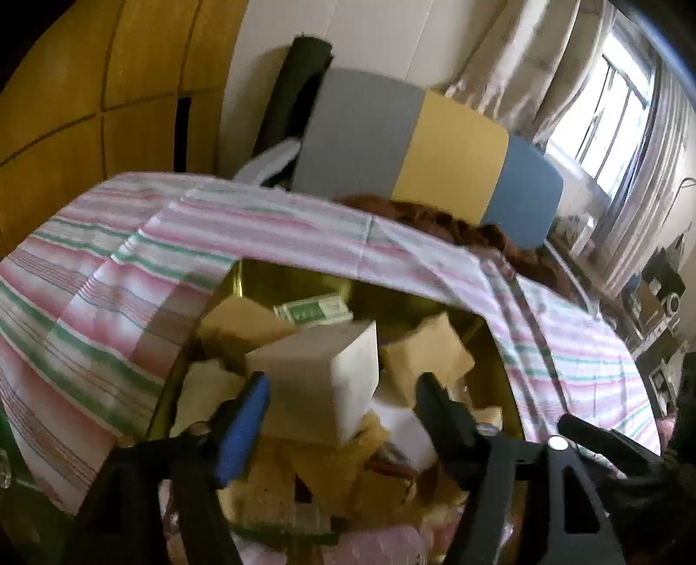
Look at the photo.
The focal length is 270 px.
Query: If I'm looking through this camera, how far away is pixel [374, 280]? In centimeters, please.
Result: 34.2
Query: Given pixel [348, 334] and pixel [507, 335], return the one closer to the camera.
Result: pixel [348, 334]
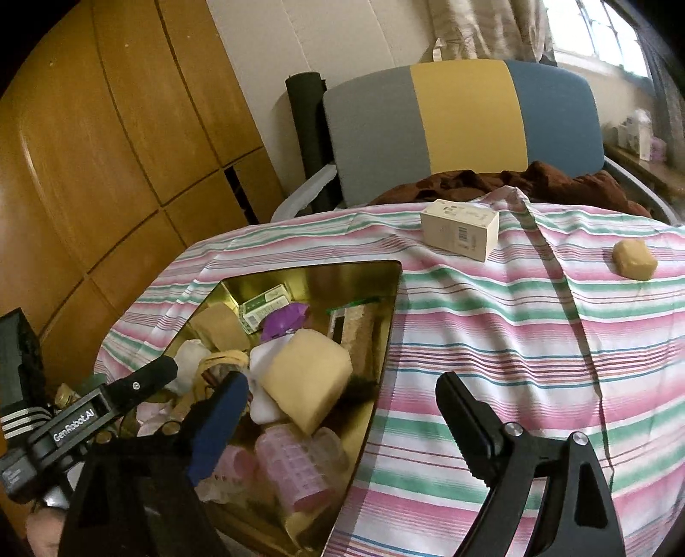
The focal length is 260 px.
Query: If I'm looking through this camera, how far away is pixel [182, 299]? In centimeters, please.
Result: 48.1
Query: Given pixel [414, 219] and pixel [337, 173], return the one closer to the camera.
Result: pixel [414, 219]
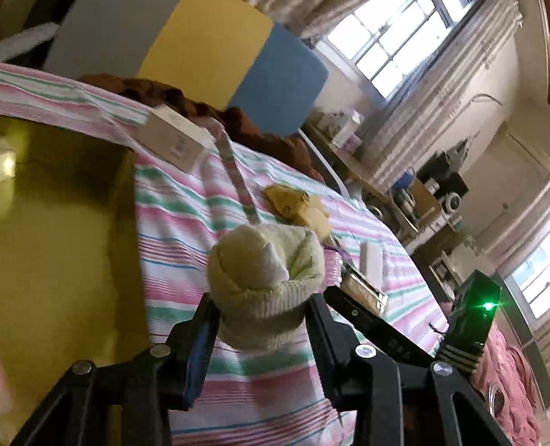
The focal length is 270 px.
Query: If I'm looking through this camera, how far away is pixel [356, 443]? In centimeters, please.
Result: 4.4
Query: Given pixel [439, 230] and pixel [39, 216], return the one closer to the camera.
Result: pixel [39, 216]
